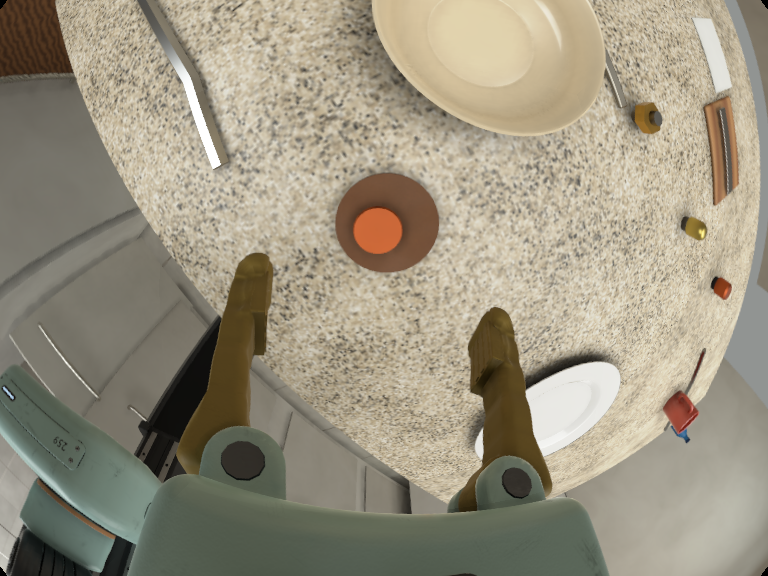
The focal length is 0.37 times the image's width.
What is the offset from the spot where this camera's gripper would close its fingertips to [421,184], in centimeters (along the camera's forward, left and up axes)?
(9.4, -3.4, 9.6)

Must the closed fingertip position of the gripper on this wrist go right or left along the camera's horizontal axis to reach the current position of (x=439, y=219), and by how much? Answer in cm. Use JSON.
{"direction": "right", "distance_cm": 5.2}

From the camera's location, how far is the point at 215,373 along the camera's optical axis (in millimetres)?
64

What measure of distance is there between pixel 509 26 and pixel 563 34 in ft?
0.159

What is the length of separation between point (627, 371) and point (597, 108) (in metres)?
0.439

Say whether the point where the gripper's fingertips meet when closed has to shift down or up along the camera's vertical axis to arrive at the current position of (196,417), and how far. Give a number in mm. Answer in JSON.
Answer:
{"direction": "down", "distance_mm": 21}

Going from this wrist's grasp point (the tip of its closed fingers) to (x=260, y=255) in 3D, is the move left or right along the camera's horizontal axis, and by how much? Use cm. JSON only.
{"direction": "left", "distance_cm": 5.0}

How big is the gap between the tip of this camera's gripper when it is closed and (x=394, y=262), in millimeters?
127

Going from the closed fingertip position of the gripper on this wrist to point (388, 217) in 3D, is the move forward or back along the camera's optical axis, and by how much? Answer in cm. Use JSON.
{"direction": "forward", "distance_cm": 9.4}

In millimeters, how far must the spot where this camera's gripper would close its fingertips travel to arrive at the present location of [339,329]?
174

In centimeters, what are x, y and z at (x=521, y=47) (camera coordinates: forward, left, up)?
(16.1, -11.6, 20.3)

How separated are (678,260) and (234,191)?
58.1 cm

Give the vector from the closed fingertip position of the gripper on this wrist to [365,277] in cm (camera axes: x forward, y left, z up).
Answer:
(13.5, 1.5, 1.9)

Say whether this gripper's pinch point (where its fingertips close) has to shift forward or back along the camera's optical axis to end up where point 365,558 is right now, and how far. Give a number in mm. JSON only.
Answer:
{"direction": "back", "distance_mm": 108}

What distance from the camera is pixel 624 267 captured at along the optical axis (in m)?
0.269

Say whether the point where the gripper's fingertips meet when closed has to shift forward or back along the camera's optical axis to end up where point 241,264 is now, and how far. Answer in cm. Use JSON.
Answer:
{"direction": "back", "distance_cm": 2.5}

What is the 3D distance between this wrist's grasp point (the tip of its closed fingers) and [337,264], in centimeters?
13.8

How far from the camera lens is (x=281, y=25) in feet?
0.511

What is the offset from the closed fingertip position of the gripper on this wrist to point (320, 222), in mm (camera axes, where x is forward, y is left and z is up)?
(108, 53, 66)

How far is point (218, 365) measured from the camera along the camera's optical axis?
67 millimetres
